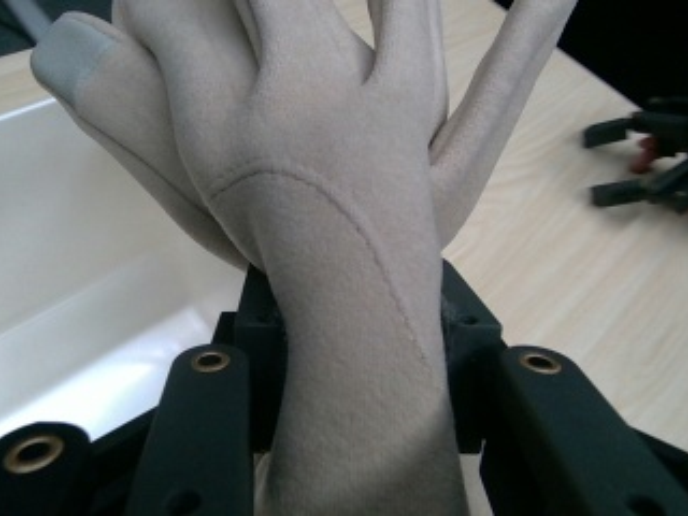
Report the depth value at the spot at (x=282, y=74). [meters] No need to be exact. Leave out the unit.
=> 0.09
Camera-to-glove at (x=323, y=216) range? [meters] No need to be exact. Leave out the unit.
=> 0.08
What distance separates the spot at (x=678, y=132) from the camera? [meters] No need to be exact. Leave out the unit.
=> 0.45
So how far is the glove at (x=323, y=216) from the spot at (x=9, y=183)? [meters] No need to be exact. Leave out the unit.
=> 0.20
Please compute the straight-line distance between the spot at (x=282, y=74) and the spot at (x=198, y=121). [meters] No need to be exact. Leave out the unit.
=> 0.02
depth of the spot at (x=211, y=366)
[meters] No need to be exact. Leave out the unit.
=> 0.07
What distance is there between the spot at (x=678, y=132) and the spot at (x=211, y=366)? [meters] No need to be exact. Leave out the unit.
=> 0.52
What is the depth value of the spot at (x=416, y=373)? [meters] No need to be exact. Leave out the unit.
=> 0.08
